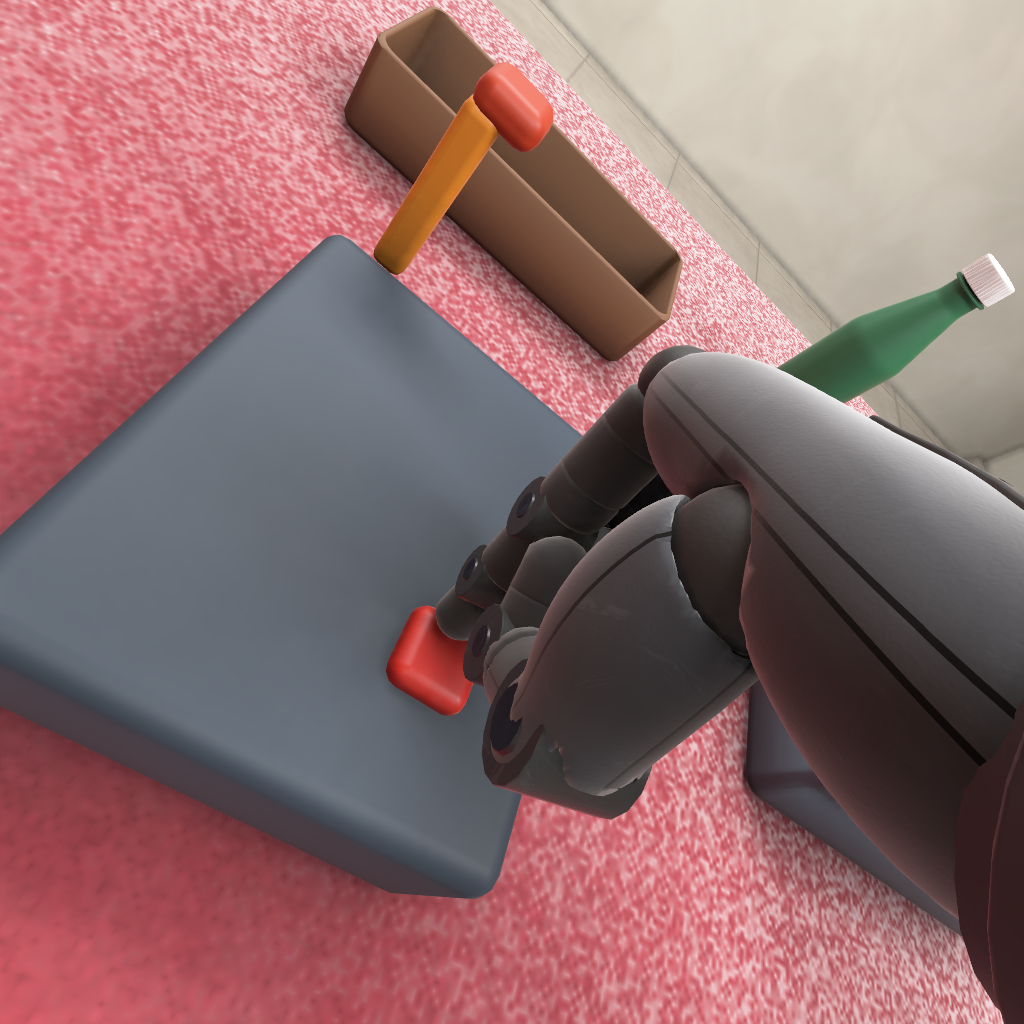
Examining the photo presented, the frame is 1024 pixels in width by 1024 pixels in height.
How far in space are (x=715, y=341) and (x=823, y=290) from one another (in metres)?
3.267

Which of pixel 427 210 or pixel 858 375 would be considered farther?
pixel 858 375

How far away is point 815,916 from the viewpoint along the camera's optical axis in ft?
1.059

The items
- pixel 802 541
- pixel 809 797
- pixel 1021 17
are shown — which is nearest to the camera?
pixel 802 541

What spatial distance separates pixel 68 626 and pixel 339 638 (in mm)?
60

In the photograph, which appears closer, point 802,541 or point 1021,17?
point 802,541

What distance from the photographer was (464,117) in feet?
0.661

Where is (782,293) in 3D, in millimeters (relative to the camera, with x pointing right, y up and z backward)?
(1332, 1076, -3086)

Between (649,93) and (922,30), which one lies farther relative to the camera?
(649,93)

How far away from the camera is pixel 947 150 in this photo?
2.712m

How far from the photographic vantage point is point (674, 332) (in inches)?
19.57

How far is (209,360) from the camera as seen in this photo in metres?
0.180

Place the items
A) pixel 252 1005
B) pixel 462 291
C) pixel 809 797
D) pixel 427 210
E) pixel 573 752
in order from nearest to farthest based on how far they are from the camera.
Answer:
pixel 573 752, pixel 252 1005, pixel 427 210, pixel 809 797, pixel 462 291

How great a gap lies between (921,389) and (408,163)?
13.004 ft

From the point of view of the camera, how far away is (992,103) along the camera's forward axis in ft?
8.399

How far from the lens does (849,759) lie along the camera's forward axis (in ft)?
0.204

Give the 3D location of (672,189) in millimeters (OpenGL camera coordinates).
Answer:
(709, 1425, -2769)

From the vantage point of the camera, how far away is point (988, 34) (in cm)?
242.0

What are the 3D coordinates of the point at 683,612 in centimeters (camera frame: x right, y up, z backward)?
(2.3, -1.3, -8.4)

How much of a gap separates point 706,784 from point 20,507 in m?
0.309

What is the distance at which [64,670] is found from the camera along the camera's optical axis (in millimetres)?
132

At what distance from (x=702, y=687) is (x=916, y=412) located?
167.74 inches

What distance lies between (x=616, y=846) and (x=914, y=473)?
0.245 meters
